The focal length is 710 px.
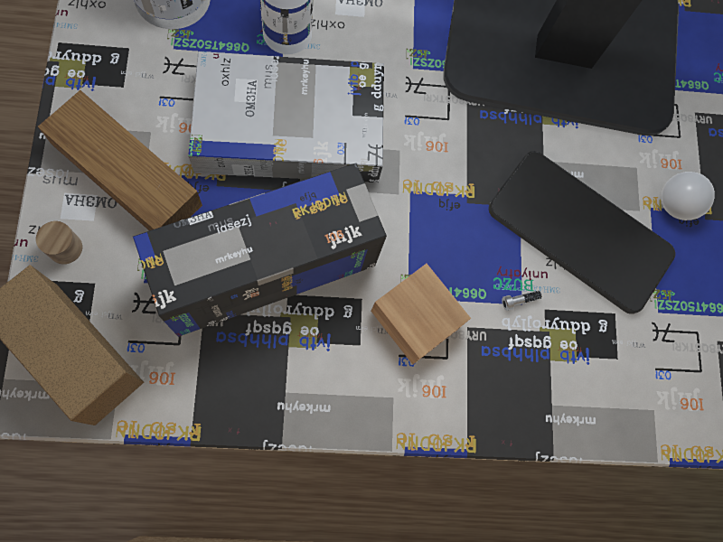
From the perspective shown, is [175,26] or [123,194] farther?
[175,26]

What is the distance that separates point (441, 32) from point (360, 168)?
17.8 centimetres

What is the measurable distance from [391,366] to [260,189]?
0.190 metres

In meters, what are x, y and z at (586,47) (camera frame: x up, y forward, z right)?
(0.201, 0.637, 0.203)

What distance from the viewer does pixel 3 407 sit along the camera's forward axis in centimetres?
55.0

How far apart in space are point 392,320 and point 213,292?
0.144 metres

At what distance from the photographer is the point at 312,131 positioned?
0.594 meters

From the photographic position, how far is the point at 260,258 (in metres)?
0.512

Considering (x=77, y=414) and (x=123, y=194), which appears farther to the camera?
(x=123, y=194)

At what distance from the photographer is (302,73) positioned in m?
0.608

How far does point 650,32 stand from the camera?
682 mm

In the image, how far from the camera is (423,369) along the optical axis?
1.922 ft

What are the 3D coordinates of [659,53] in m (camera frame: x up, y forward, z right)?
(0.208, 0.676, 0.285)

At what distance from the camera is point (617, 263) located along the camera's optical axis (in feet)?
2.025

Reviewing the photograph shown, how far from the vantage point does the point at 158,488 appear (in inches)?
47.15

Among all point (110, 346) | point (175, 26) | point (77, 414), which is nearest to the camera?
point (77, 414)

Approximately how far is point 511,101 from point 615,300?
0.202m

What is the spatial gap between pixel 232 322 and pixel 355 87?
0.744 feet

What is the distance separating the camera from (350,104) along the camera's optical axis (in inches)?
23.77

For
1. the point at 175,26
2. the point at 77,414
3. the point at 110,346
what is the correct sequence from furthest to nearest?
the point at 175,26 > the point at 110,346 > the point at 77,414

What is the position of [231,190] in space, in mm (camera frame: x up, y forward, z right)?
(70, 613, -113)
